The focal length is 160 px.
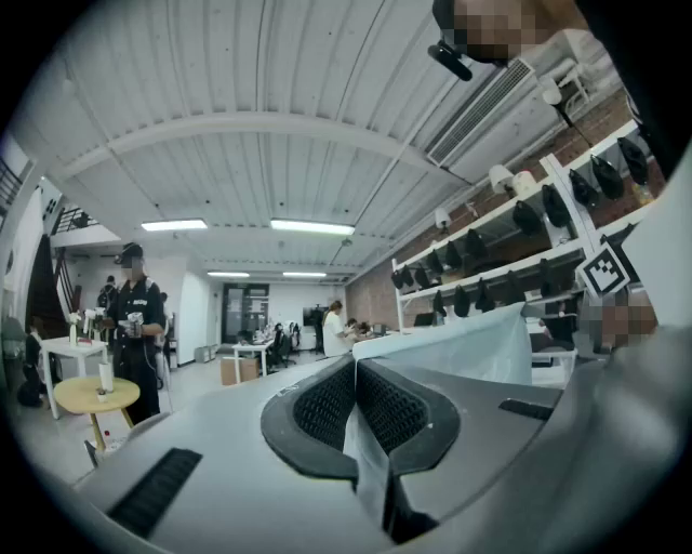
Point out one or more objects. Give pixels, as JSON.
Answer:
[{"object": "cloth", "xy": [368, 444]}]

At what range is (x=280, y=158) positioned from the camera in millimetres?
1488

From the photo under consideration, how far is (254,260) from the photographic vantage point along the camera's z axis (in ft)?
13.66

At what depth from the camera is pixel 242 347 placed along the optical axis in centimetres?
234.4

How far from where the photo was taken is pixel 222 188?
1691 millimetres

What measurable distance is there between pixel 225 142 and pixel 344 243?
7.078 ft

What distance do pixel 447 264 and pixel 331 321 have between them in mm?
1753

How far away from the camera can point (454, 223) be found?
6.391ft

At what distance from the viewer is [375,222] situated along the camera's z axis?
288.1 cm

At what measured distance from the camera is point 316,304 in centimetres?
558.9

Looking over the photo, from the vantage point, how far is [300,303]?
17.785 feet

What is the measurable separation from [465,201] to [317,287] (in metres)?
4.96

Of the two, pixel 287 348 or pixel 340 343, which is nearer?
pixel 340 343

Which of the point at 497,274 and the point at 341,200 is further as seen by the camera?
the point at 341,200

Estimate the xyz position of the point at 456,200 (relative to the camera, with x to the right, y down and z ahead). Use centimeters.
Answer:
(135.7, -95.3, 176.4)

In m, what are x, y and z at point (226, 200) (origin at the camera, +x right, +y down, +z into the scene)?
(-1.784, -1.081, 1.912)

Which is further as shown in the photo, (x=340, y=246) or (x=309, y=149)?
(x=340, y=246)

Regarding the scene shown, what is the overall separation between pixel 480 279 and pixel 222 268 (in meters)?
5.51
